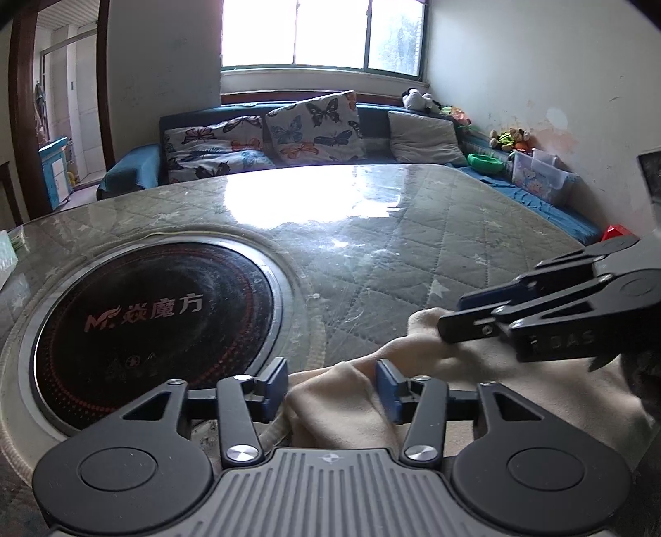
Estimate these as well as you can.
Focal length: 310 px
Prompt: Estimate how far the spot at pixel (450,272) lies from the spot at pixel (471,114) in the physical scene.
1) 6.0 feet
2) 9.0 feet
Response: 2) 9.0 feet

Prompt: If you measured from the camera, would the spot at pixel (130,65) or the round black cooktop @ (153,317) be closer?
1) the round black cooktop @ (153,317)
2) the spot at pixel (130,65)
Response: 1) the round black cooktop @ (153,317)

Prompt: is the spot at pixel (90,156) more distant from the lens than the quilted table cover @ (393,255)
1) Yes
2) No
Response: 1) Yes

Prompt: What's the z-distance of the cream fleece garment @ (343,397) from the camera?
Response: 0.5 feet

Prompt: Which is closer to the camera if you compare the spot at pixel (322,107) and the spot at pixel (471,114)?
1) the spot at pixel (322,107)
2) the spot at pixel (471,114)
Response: 1) the spot at pixel (322,107)

